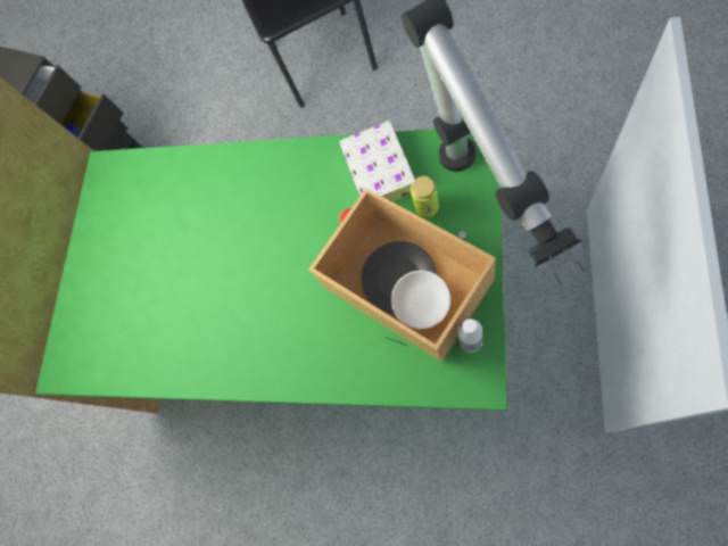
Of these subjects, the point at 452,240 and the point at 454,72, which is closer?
the point at 454,72

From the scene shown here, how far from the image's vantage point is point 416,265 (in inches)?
59.57

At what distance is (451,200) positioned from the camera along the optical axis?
5.120 feet

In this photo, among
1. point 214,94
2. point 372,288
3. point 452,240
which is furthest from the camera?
point 214,94

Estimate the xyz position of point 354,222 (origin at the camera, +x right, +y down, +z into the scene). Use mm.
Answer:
(-26, -134, 1460)

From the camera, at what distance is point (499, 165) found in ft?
3.914

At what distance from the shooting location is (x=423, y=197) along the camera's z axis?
1.439m

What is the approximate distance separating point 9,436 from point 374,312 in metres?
1.932

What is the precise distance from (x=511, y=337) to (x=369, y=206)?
893mm

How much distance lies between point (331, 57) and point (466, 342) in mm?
1835

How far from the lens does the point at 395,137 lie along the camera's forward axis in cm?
158.9

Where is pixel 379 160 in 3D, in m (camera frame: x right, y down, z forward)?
(0.044, -0.320, 1.575)

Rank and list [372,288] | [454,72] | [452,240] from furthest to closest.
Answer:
1. [372,288]
2. [452,240]
3. [454,72]

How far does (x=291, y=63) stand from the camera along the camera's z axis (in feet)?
8.779

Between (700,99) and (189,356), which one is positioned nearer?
(189,356)

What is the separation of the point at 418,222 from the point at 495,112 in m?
1.209

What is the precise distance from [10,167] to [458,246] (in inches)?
49.96

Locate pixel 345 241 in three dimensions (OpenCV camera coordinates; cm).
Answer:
(-5.0, -8.4, 147.4)

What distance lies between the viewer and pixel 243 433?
7.064 feet

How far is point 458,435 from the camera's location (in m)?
1.995

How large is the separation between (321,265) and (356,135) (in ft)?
1.435

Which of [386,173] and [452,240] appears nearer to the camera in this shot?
[452,240]

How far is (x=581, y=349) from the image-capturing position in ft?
6.568
